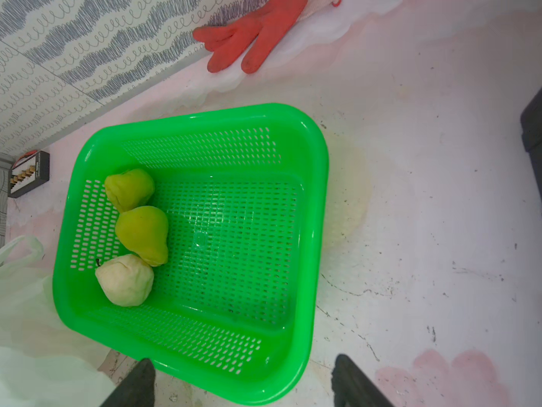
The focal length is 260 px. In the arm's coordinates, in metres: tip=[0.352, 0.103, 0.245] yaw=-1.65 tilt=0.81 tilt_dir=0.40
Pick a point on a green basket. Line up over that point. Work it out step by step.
Green basket: pixel (309, 223)
Spot straight below the gripper: (311, 327)
Error right in the image ≈ 0.004 m
Error up in the image ≈ 0.080 m
Image right, in the arm's axes = (cos(yaw), sin(yaw)) = (cos(-1.65), sin(-1.65)) = (-0.079, -0.997)
Image up, in the arm's axes = (-sin(yaw), cos(yaw)) = (0.997, -0.079)
Move = error right × image right + error up × image up = 0.004 × (-0.079, -0.997) + 0.080 × (0.997, -0.079) = (0.079, -0.010) m
Target = tip + move = (0.352, 0.103) + (0.079, -0.010) = (0.431, 0.093) m
Length of the move = √(0.079² + (-0.010)²) = 0.080 m
Lined up before moving (within 0.02 m)? 0.080 ≥ 0.02, so no
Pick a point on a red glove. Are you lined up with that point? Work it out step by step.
Red glove: pixel (241, 36)
Spot straight below the gripper: (311, 327)
Error right in the image ≈ -0.093 m
Error up in the image ≈ 0.373 m
Image right, in the arm's axes = (cos(yaw), sin(yaw)) = (cos(-1.65), sin(-1.65)) = (-0.079, -0.997)
Image up, in the arm's axes = (-sin(yaw), cos(yaw)) = (0.997, -0.079)
Move = error right × image right + error up × image up = -0.093 × (-0.079, -0.997) + 0.373 × (0.997, -0.079) = (0.379, 0.063) m
Target = tip + move = (0.352, 0.103) + (0.379, 0.063) = (0.731, 0.166) m
Length of the move = √(0.379² + 0.063²) = 0.384 m
Lined up (within 0.02 m)? 0.384 ≥ 0.02, so no
